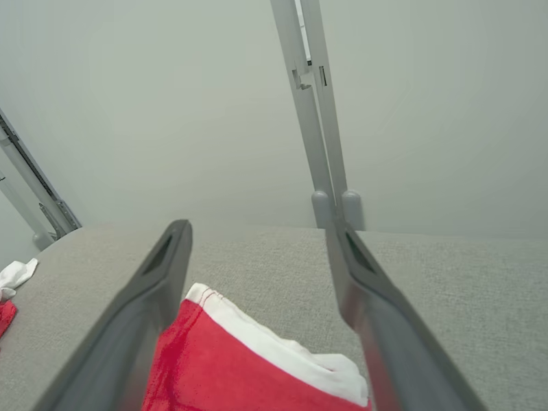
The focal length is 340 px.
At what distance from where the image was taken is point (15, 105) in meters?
0.99

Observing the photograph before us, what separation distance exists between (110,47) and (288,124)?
450 mm

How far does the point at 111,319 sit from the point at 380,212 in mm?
717

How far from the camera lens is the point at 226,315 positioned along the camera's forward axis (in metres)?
0.25

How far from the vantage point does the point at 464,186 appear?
2.076 ft

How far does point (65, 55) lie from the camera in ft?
2.62

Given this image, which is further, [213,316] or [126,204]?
[126,204]

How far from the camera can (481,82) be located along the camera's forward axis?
1.734 feet

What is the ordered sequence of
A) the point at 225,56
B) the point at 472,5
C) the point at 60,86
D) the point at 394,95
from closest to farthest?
the point at 472,5 → the point at 394,95 → the point at 225,56 → the point at 60,86

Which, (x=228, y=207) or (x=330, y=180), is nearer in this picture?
(x=330, y=180)

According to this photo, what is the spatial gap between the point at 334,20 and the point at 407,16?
0.358 ft

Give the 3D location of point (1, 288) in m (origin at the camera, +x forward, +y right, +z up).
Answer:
(0.491, -0.426, -0.131)

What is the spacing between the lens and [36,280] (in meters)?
0.52

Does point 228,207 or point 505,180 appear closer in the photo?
point 505,180

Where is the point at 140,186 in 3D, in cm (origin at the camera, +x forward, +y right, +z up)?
(99.1, -40.2, 5.8)

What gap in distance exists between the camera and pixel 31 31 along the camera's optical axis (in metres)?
0.79

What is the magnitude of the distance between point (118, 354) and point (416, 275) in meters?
0.34

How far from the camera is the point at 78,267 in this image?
51.4 cm

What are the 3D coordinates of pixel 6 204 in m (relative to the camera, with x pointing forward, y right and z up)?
(0.887, -0.754, 0.003)

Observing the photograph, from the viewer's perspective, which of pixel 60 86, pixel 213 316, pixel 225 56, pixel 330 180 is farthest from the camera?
pixel 60 86

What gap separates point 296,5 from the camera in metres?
0.56

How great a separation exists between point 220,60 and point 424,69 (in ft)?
1.21
